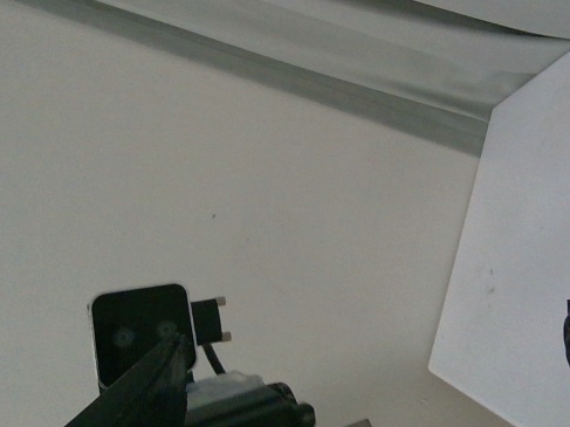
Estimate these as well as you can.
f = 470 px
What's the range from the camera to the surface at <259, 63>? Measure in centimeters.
~80.5 centimeters
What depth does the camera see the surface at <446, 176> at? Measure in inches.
~30.9 inches
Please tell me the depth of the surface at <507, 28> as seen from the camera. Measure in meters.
~0.561 meters
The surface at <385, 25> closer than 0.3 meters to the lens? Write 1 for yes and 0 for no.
0
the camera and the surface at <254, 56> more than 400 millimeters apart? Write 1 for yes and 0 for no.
1
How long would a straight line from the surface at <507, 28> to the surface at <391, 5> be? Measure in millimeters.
~146 millimeters
